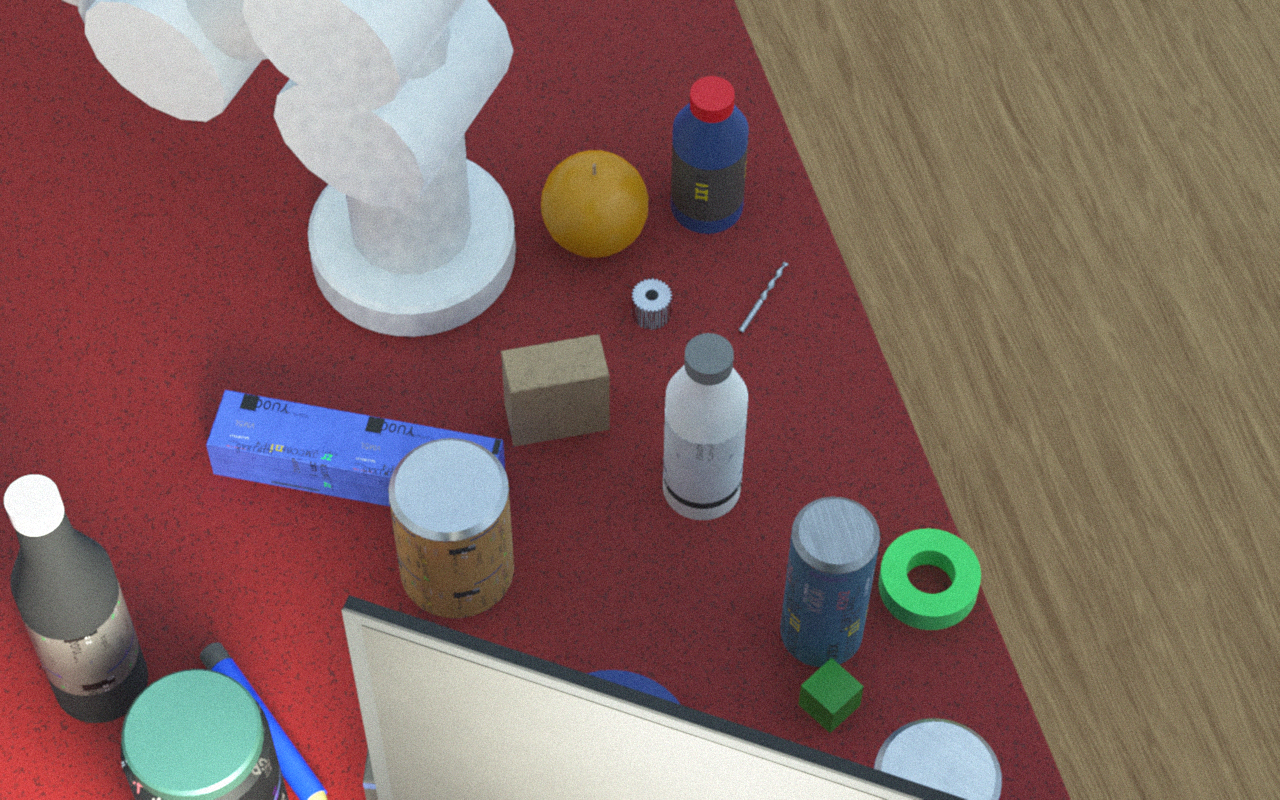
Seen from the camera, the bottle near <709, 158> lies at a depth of 1.75m.
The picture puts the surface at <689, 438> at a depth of 1.62m.
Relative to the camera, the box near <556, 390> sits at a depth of 1.68m.
